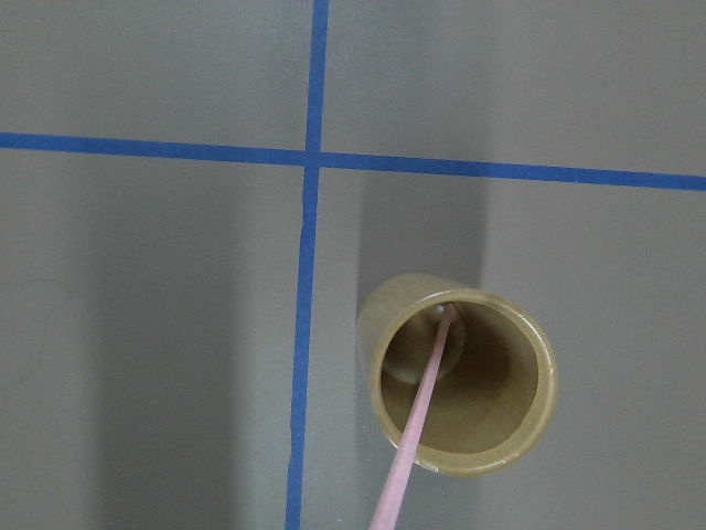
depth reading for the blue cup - no blue cup in view
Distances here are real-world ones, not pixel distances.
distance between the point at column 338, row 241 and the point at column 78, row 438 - 215 millimeters
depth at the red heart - not in this picture
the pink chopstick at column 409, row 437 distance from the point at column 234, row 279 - 173 millimeters
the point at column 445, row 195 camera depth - 343 millimeters
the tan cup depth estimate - 318 millimeters
